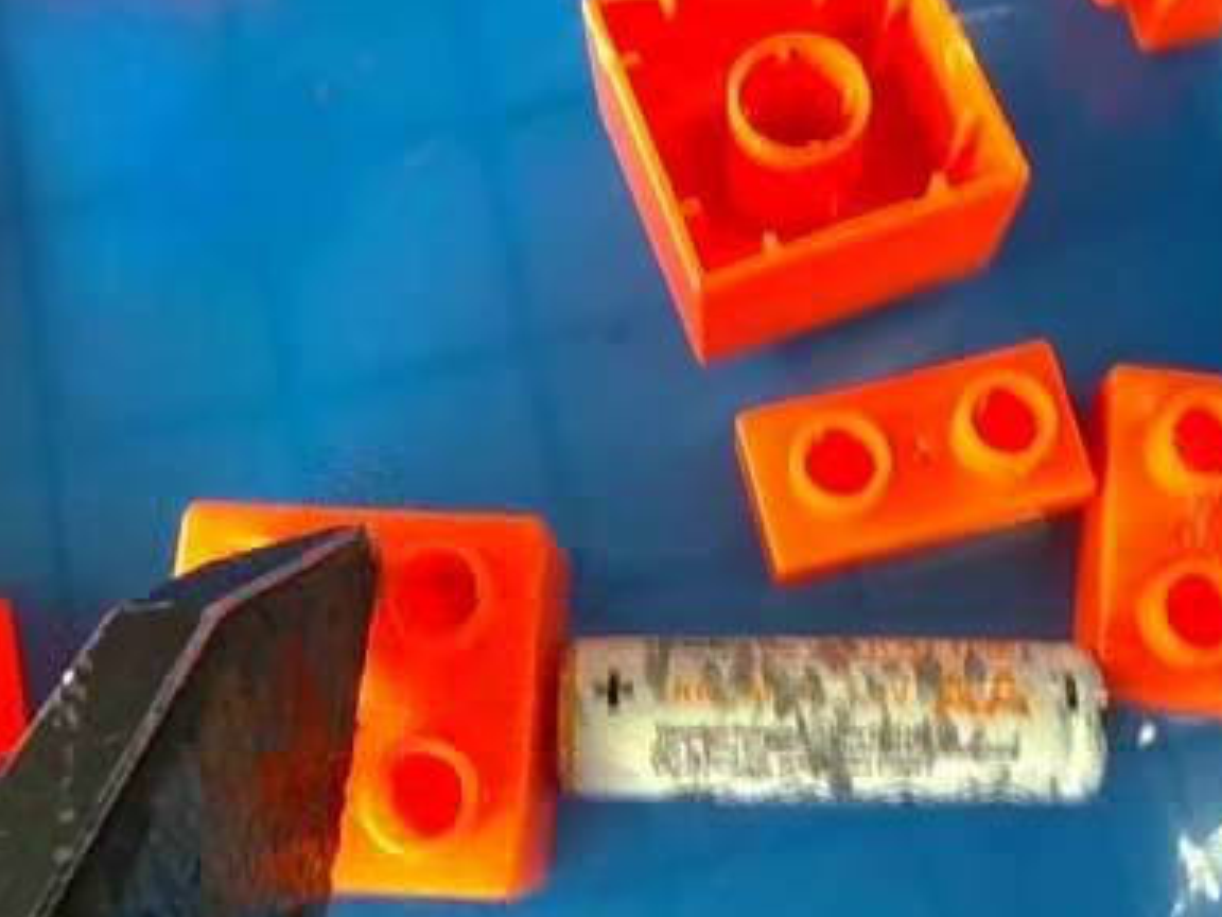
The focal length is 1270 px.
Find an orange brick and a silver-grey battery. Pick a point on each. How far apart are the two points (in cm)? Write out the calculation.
Orange brick: pixel (946, 450), depth ≈ 11.3 cm
Silver-grey battery: pixel (749, 721), depth ≈ 10.7 cm
Gap in the image plane ≈ 2.9 cm
Depth gap = 11.3 - 10.7 = 0.6 cm
Total distance = √(gap in the image plane² + depth gap²) = √(2.9² + 0.6²) = 3.0 cm
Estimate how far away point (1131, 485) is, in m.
0.114
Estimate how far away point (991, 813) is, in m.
0.116
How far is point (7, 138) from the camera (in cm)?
13.0
